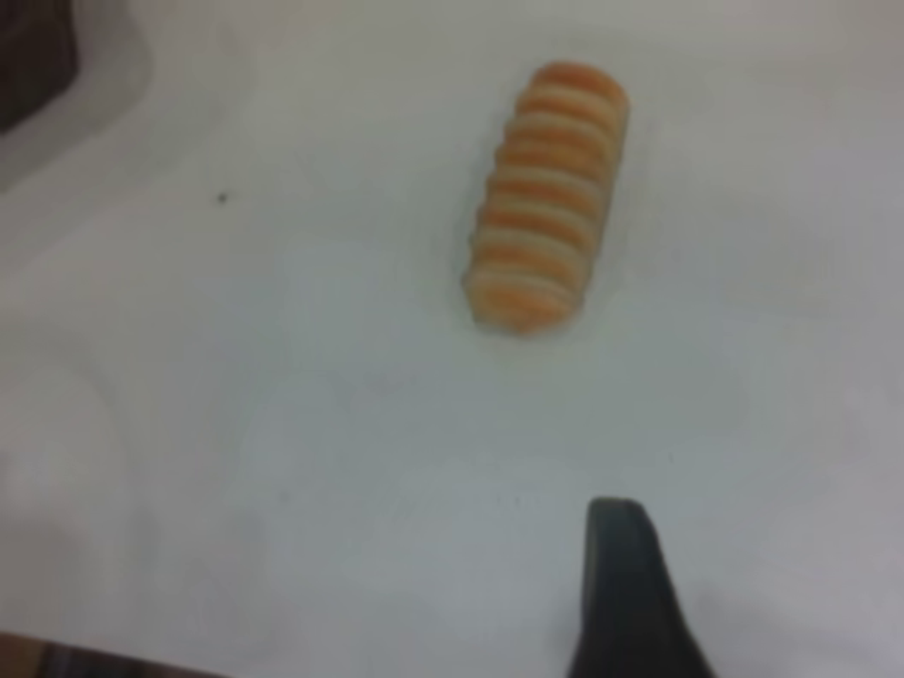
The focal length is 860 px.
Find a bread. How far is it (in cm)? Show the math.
Position in the image: (544, 198)
Opposite edges: (514, 332), (579, 63)
Size in pixels = sqrt((579 - 514)**2 + (332 - 63)**2) = 277 px
Real size ~ 14.5 cm
Depth = focal length * real size / size in pixels = 860 * 14.5 / 277 = 45.0 cm
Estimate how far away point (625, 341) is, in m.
0.443
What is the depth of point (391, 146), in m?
0.487
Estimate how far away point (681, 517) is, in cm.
41.6
